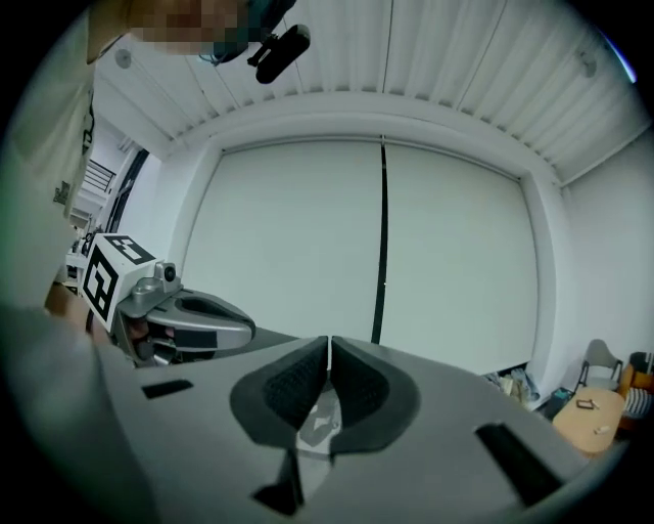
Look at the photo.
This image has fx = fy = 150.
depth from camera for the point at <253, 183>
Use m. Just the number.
1.26

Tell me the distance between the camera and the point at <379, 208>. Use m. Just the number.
1.11

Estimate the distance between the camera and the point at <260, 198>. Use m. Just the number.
1.22

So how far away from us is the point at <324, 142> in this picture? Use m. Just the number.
1.27

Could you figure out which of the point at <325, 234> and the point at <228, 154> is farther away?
point at <228, 154>

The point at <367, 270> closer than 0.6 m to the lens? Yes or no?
No

